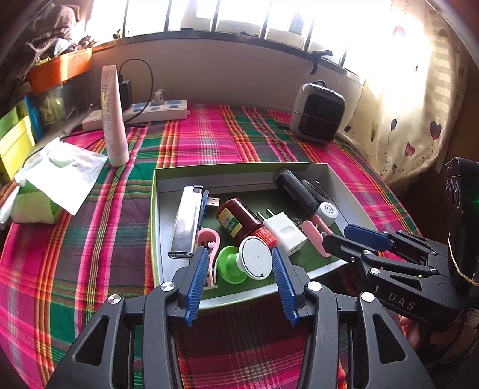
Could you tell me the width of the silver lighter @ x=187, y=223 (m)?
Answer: 0.021
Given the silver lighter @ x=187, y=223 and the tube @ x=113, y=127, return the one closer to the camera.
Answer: silver lighter
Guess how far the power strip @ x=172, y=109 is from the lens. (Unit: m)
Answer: 0.338
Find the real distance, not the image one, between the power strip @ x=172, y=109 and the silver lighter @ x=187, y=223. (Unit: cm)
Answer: 30.1
